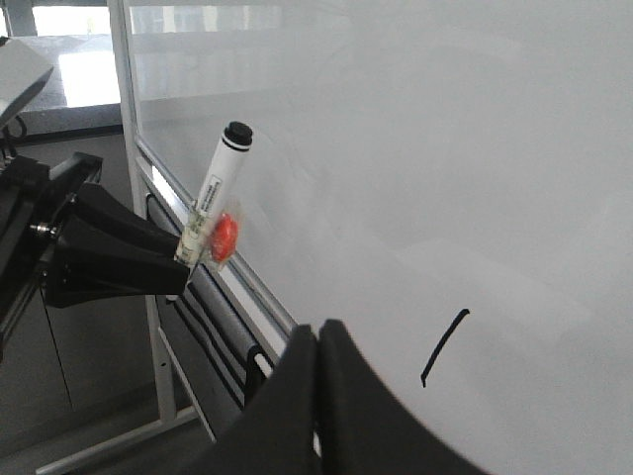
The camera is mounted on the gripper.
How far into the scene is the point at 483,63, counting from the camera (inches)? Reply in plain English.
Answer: The z-distance from the camera to the point at 483,63 is 8.0 inches.
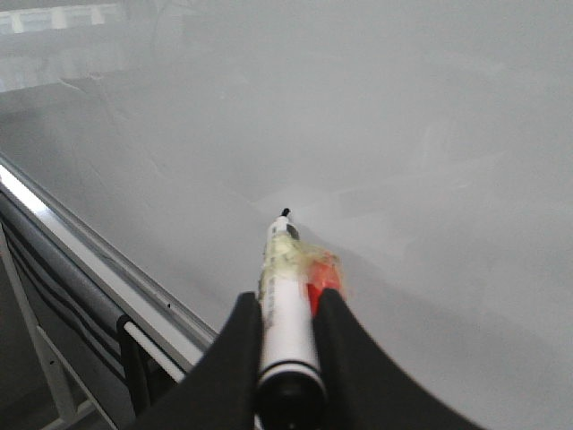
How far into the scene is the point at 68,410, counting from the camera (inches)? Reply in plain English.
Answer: The z-distance from the camera to the point at 68,410 is 43.7 inches.
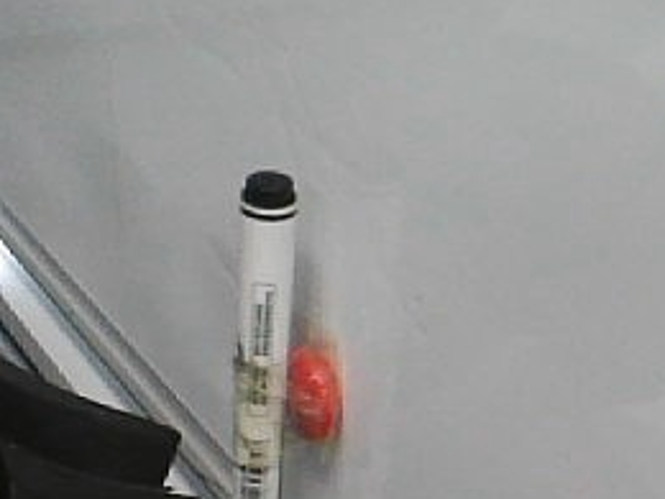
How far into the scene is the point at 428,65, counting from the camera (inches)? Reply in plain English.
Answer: The z-distance from the camera to the point at 428,65 is 11.7 inches.
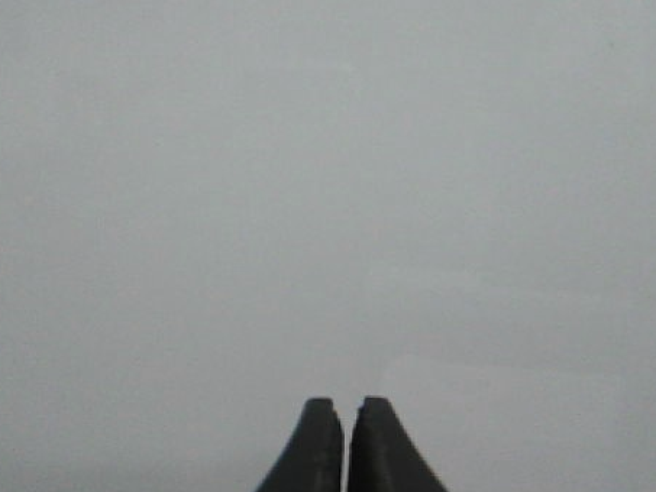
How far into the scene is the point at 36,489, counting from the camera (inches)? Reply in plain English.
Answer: The z-distance from the camera to the point at 36,489 is 9.2 inches.
